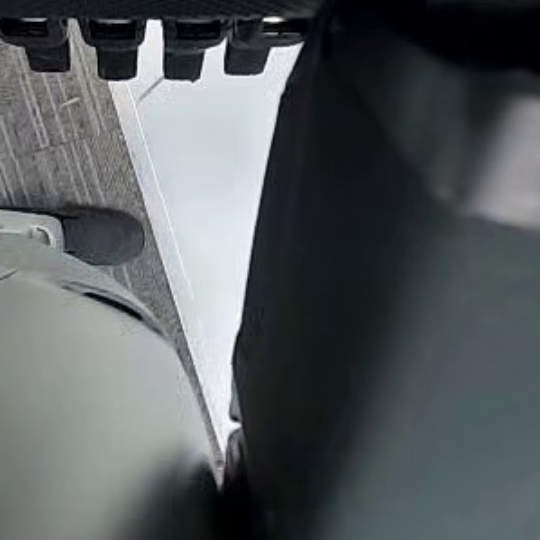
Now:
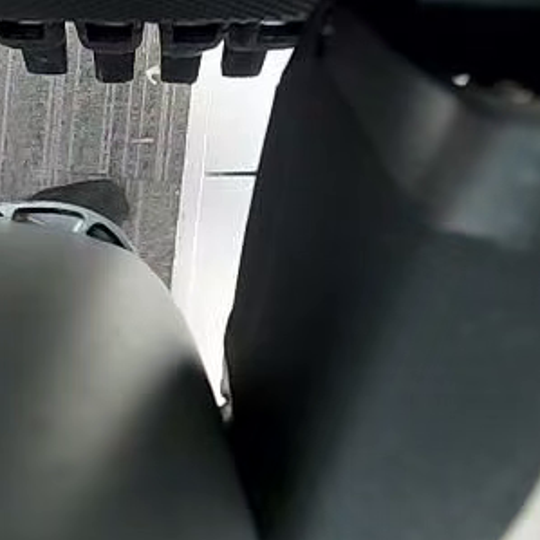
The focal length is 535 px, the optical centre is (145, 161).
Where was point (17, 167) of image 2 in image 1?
out of view
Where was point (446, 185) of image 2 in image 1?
on the gripper
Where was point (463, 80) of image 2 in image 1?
on the gripper
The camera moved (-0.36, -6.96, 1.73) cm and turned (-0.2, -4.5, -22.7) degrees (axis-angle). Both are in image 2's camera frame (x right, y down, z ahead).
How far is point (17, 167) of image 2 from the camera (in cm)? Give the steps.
In image 1: out of view, so can't triangulate
Depth by eye ~ 60.6 cm
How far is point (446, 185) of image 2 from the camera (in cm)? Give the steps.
In image 1: it moves with the camera, so can't triangulate
Depth by eye ~ 4.2 cm
